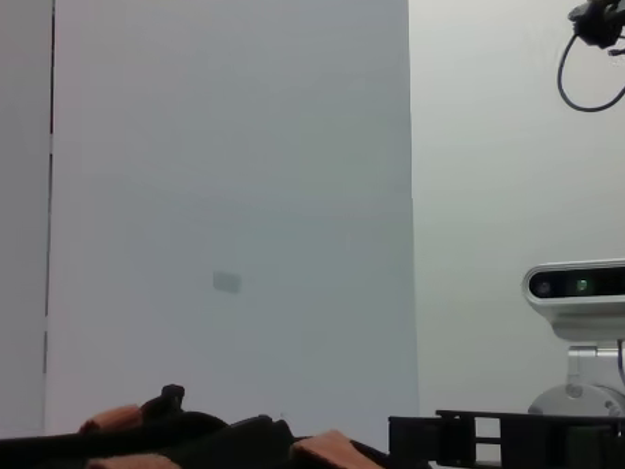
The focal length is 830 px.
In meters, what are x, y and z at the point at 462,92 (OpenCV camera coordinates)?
(0.166, -0.157, 0.922)

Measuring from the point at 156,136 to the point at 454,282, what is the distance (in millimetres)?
361

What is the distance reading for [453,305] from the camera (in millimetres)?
923

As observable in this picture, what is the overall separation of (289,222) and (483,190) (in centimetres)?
24.4

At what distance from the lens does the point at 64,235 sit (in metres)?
0.818

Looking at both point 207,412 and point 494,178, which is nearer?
point 207,412

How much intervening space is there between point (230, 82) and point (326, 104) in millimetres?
97

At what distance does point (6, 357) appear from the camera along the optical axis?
749mm

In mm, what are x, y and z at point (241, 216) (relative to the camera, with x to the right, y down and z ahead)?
(-69, -17, 804)

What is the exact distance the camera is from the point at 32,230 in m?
0.791

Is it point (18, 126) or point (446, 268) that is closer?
point (18, 126)

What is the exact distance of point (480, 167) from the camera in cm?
91.9

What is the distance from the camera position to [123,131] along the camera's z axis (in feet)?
2.689

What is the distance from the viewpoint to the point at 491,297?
912 mm

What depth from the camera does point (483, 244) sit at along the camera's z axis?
917 millimetres

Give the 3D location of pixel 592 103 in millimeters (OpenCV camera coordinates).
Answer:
(296, -139, 892)

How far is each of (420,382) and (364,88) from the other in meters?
0.339

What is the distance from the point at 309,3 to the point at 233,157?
16.6 cm

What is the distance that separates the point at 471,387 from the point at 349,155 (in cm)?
31.5

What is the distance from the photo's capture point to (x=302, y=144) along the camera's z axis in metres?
0.800

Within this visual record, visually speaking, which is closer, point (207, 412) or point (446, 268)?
point (207, 412)
